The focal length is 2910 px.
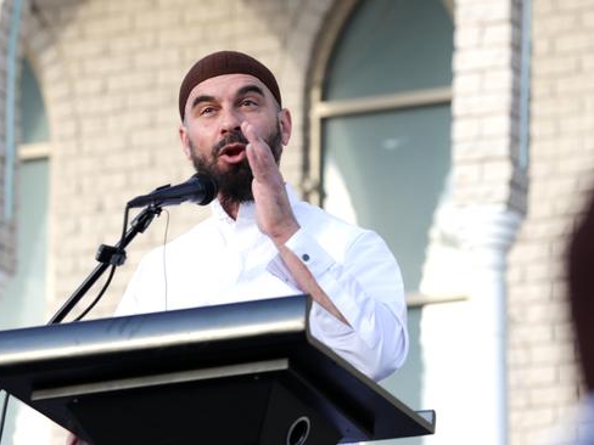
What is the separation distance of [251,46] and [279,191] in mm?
12573

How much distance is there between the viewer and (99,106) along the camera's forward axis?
18.7 meters

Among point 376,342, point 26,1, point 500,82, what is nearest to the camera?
point 376,342

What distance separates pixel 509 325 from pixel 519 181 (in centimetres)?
213

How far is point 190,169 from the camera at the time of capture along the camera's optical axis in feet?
58.6

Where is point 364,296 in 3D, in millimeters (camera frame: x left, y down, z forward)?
(-136, 148, 5841)

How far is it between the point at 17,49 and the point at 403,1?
2461mm

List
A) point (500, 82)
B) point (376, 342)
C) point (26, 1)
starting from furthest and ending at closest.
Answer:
point (26, 1) > point (500, 82) > point (376, 342)

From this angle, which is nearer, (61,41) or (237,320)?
(237,320)

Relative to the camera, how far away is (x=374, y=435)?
526 centimetres

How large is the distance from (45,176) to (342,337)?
1331 centimetres

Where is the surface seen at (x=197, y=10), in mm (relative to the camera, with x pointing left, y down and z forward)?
(633, -1355, 18573)

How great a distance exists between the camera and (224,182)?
6.39m

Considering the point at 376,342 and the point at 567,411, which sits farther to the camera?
the point at 567,411

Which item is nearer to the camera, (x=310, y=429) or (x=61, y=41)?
(x=310, y=429)

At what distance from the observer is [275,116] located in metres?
6.69

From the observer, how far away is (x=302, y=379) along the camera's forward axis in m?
4.88

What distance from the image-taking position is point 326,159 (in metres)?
17.6

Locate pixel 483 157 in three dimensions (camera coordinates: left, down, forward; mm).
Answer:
(-894, -312, 13936)

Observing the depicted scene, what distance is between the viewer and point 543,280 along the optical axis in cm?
1614

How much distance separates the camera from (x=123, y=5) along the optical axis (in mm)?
19014

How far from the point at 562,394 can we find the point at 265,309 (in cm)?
1124

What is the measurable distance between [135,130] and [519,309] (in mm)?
3454
